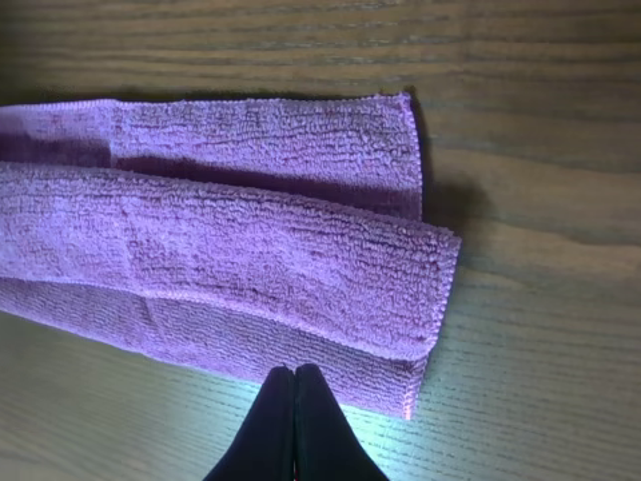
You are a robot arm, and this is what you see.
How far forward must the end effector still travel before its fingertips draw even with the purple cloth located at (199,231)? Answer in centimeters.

9.5

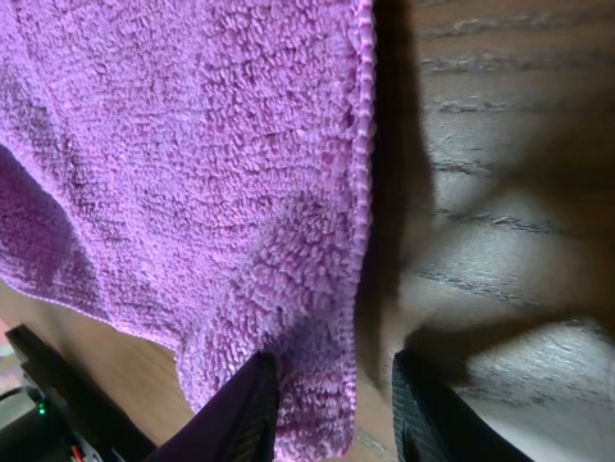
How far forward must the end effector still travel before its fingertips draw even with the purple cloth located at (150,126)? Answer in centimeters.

4.2

